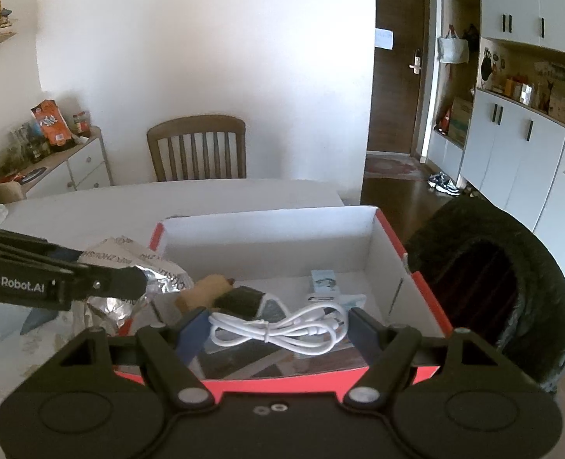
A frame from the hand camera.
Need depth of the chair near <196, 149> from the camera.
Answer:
about 126.3 centimetres
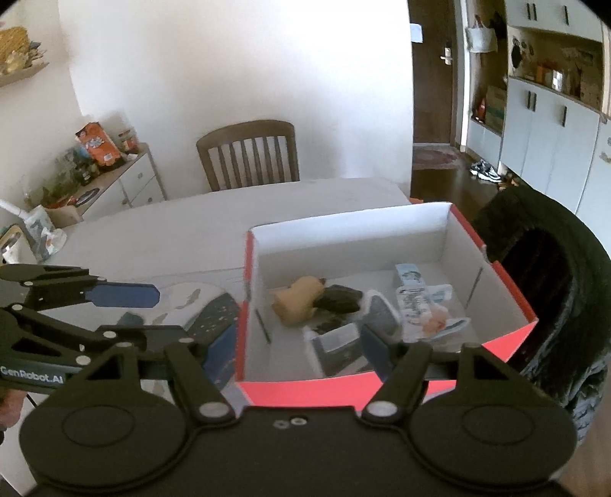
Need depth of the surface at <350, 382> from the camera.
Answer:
about 20.4 centimetres
